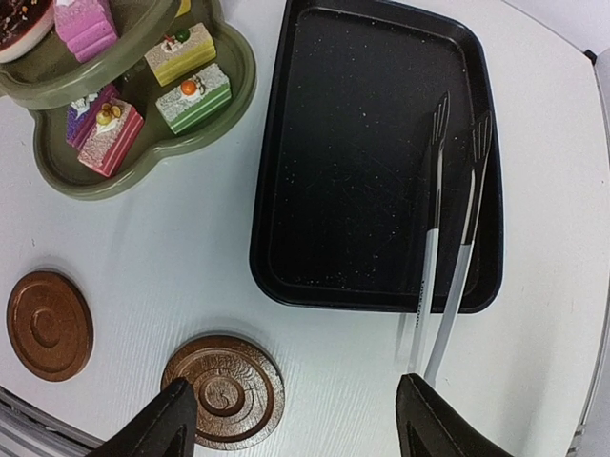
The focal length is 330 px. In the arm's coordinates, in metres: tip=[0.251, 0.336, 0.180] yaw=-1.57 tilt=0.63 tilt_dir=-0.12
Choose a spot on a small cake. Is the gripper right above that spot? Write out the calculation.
Small cake: pixel (202, 94)
Going straight down, the gripper lands at: (279, 324)
Offset right in the image ≈ -0.065 m
Offset up in the image ≈ 0.191 m
Image right, in the arm's axes = (cos(yaw), sin(yaw)) = (cos(-1.57), sin(-1.57)) = (0.001, -1.000)
Image up, in the arm's axes = (-sin(yaw), cos(yaw)) = (1.000, 0.001)
Move = offset right × image right + offset up × image up = -0.065 × (0.001, -1.000) + 0.191 × (1.000, 0.001) = (0.191, 0.065) m
Goal = tip + move = (0.251, 0.336) + (0.191, 0.065) = (0.442, 0.401) m
Length of the move = √(0.191² + 0.065²) = 0.202 m
Lined up (within 0.02 m)? 0.202 ≥ 0.02, so no
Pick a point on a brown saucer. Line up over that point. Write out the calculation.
Brown saucer: pixel (238, 385)
Going straight down, the gripper lands at: (279, 324)
Offset right in the image ≈ -0.037 m
Offset up in the image ≈ -0.054 m
Image right, in the arm's axes = (cos(yaw), sin(yaw)) = (cos(-1.57), sin(-1.57)) = (0.001, -1.000)
Image up, in the arm's axes = (-sin(yaw), cos(yaw)) = (1.000, 0.001)
Move = offset right × image right + offset up × image up = -0.037 × (0.001, -1.000) + (-0.054) × (1.000, 0.001) = (-0.054, 0.037) m
Goal = tip + move = (0.251, 0.336) + (-0.054, 0.037) = (0.197, 0.373) m
Length of the move = √((-0.054)² + 0.037²) = 0.065 m
Lined up before moving (within 0.02 m)? 0.065 ≥ 0.02, so no
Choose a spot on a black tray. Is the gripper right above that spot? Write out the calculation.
Black tray: pixel (365, 69)
Going straight down, the gripper lands at: (279, 324)
Offset right in the image ≈ 0.093 m
Offset up in the image ≈ 0.256 m
Image right, in the arm's axes = (cos(yaw), sin(yaw)) = (cos(-1.57), sin(-1.57)) = (0.001, -1.000)
Image up, in the arm's axes = (-sin(yaw), cos(yaw)) = (1.000, 0.001)
Move = offset right × image right + offset up × image up = 0.093 × (0.001, -1.000) + 0.256 × (1.000, 0.001) = (0.256, -0.093) m
Goal = tip + move = (0.251, 0.336) + (0.256, -0.093) = (0.507, 0.243) m
Length of the move = √(0.256² + (-0.093)²) = 0.272 m
Lined up (within 0.02 m)? 0.272 ≥ 0.02, so no
